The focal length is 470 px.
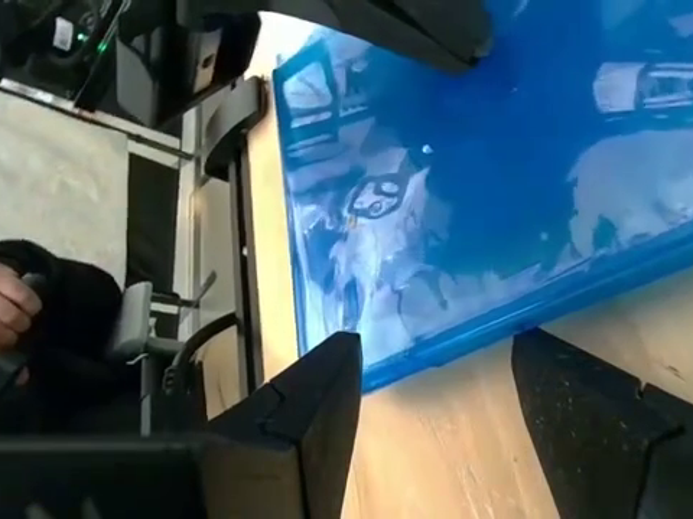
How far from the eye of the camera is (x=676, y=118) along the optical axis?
0.097 metres

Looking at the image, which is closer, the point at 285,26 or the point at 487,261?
the point at 487,261

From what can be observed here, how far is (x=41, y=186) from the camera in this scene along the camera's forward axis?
2.033m

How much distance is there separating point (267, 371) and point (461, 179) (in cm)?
10.9

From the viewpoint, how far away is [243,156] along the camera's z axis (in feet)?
0.817

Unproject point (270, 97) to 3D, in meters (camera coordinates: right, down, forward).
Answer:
(-0.037, -0.081, 0.240)

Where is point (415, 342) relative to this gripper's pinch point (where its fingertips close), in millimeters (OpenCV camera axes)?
(-2, 5, 26)

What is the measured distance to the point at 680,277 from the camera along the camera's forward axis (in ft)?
0.297

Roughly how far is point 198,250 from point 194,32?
2.118 metres

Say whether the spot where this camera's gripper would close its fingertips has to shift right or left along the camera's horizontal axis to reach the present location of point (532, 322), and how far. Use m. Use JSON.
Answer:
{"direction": "right", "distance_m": 0.024}

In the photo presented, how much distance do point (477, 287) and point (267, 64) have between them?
180 mm

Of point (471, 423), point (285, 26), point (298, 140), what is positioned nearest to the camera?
point (471, 423)

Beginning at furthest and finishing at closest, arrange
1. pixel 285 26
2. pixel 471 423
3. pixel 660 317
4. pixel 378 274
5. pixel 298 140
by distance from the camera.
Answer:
1. pixel 285 26
2. pixel 298 140
3. pixel 378 274
4. pixel 471 423
5. pixel 660 317

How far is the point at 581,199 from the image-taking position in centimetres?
10.9

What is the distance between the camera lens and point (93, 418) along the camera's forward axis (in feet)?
2.069

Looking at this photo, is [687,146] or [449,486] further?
[449,486]

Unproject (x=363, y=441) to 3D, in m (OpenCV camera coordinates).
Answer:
(0.006, 0.056, 0.145)

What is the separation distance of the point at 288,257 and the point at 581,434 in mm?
143

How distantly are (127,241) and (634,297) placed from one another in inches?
91.05

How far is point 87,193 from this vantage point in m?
2.149

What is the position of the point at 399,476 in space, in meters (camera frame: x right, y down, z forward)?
(0.015, 0.062, 0.132)

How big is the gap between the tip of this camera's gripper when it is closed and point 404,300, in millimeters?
34

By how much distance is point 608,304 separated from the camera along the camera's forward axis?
0.328 feet

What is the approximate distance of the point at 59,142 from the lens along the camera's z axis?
7.108ft

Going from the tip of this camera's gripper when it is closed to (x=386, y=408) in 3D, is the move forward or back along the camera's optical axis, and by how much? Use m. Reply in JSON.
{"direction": "forward", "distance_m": 0.034}

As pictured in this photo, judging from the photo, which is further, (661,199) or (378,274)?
(378,274)

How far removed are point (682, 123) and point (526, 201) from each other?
0.039 m
